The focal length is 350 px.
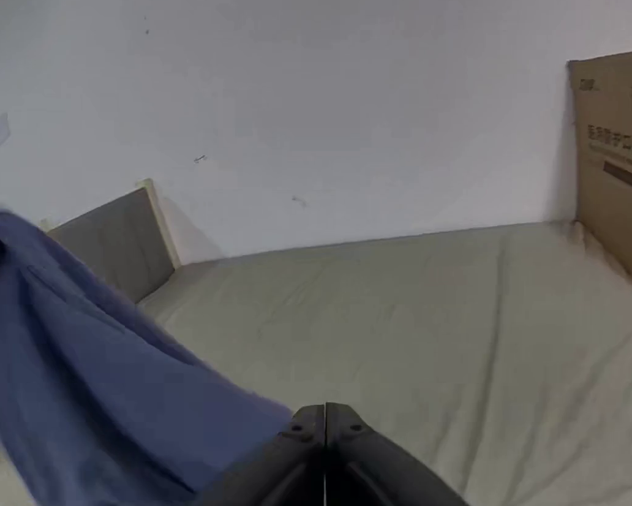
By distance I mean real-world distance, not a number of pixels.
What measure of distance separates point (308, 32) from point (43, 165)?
1503 mm

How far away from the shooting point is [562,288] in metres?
0.62

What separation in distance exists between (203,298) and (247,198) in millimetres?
403

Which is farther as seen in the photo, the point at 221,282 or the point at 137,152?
the point at 137,152

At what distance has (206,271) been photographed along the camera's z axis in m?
1.24

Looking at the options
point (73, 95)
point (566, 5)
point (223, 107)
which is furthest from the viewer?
point (73, 95)

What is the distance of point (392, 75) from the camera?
93.5 cm

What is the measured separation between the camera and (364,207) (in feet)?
3.67

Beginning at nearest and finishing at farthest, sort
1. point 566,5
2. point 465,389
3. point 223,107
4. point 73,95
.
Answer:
point 465,389 < point 566,5 < point 223,107 < point 73,95

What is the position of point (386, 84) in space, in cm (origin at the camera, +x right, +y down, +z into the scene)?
(20.7, -50.3, 95.1)

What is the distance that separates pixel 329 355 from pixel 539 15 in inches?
43.36

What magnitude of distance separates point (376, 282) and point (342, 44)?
71.1 cm

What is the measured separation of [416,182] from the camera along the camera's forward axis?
3.423ft

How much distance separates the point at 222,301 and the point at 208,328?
0.14 meters

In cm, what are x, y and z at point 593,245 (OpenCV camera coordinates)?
(75.0, -2.8, 74.5)

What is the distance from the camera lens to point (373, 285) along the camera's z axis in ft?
2.76

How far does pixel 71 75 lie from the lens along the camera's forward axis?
119.3 centimetres

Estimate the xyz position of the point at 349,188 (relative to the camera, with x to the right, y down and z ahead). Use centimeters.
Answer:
(10.9, -20.9, 110.6)

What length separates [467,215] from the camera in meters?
1.04

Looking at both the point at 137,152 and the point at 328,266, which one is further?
the point at 137,152

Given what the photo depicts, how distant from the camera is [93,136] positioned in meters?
1.28

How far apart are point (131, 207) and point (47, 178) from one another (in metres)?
0.82

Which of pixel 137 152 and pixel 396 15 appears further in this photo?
pixel 137 152
